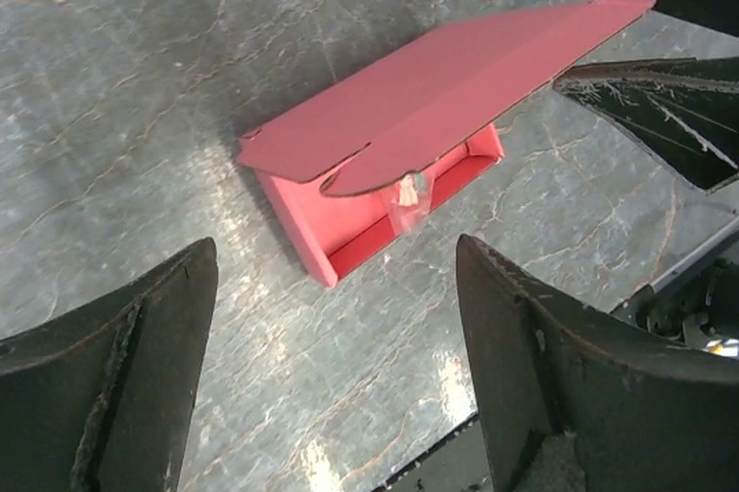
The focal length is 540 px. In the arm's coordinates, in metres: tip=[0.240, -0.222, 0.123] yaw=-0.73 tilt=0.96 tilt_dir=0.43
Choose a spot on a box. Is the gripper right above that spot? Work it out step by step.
Box: at (421, 110)
Going straight down, the gripper lands at: (213, 220)
Gap right in the picture ≈ 0.041 m
Gap up in the picture ≈ 0.042 m
Picture right, in the arm's axes = (cos(yaw), sin(yaw)) = (cos(-0.73), sin(-0.73)) = (0.745, -0.667)
Picture up, in the arm's axes = (-sin(yaw), cos(yaw)) = (0.667, 0.745)
Move = gap right · picture right + gap up · picture up = 0.041 · (0.745, -0.667) + 0.042 · (0.667, 0.745) = (0.059, 0.004) m
Goal = tip + move = (0.240, -0.222) + (0.059, 0.004) = (0.299, -0.218) m
Length of the move = √(0.059² + 0.004²) = 0.059 m
Lined up (within 0.02 m)? 0.059 ≥ 0.02, so no
